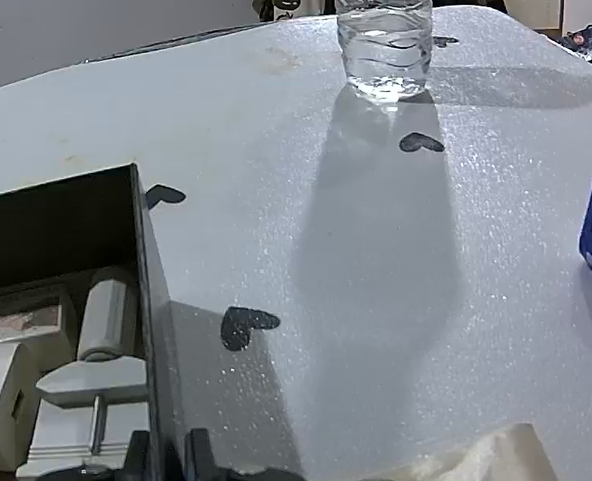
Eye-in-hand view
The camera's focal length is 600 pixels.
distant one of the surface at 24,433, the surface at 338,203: The surface at 338,203.
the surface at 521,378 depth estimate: 20.9cm.
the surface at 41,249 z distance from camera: 22.2cm.
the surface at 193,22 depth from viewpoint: 110.1cm.
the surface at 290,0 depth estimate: 105.2cm.
